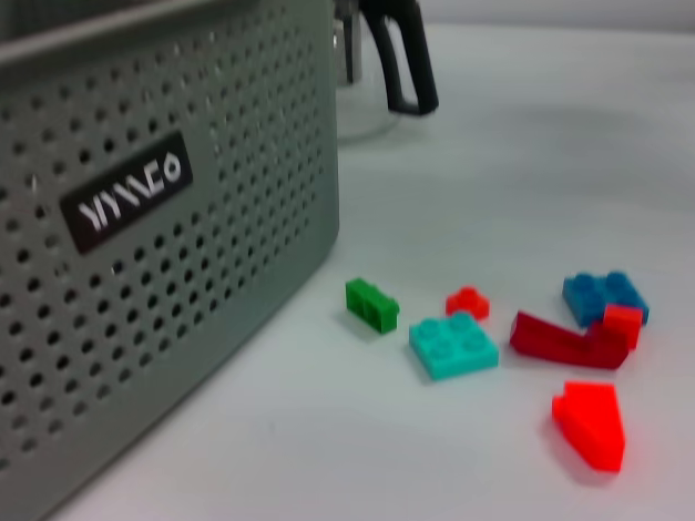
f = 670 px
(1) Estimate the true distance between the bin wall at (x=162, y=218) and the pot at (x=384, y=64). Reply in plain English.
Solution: Straight-line distance, the bin wall at (x=162, y=218) to the pot at (x=384, y=64): 33.1 centimetres.
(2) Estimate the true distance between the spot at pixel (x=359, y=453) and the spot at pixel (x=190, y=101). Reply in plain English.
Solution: Straight-line distance, the spot at pixel (x=359, y=453) to the spot at pixel (x=190, y=101): 15.1 centimetres.
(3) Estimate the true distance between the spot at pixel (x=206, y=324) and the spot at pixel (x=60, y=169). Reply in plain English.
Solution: Straight-line distance, the spot at pixel (x=206, y=324) to the spot at pixel (x=60, y=169): 10.0 centimetres.
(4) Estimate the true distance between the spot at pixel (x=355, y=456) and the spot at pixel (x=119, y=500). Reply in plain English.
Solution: Straight-line distance, the spot at pixel (x=355, y=456) to the spot at pixel (x=119, y=500): 9.1 centimetres.
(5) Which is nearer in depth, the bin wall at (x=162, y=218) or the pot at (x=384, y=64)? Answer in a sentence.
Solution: In this photo, of the bin wall at (x=162, y=218) and the pot at (x=384, y=64), the one closer to the camera is the bin wall.
